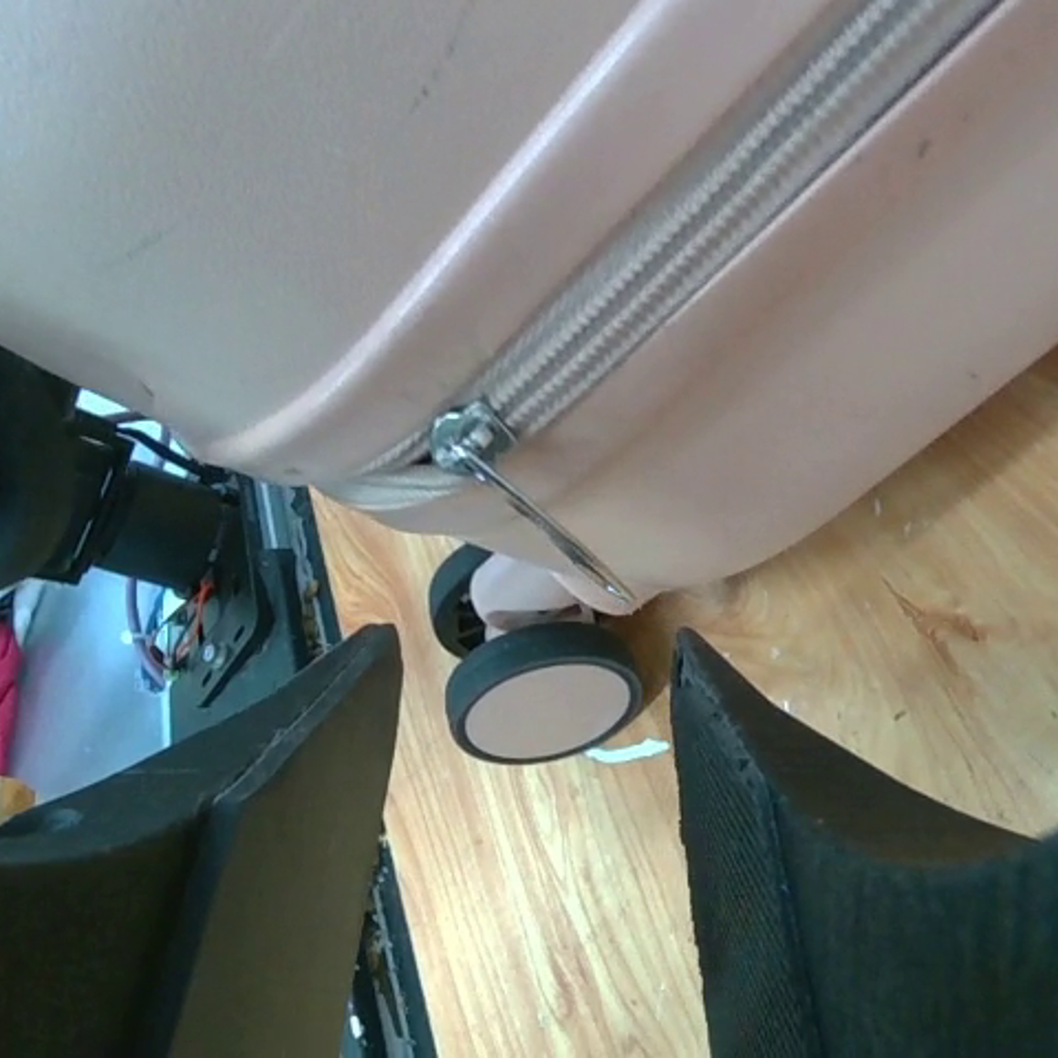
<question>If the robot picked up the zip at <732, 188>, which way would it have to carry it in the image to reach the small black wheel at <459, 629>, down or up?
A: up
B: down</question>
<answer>B</answer>
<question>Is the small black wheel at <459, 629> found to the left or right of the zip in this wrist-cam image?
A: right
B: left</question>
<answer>B</answer>
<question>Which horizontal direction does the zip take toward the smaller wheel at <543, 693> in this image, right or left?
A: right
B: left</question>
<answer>B</answer>
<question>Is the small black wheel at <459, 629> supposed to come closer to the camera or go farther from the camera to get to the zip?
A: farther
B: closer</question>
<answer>B</answer>
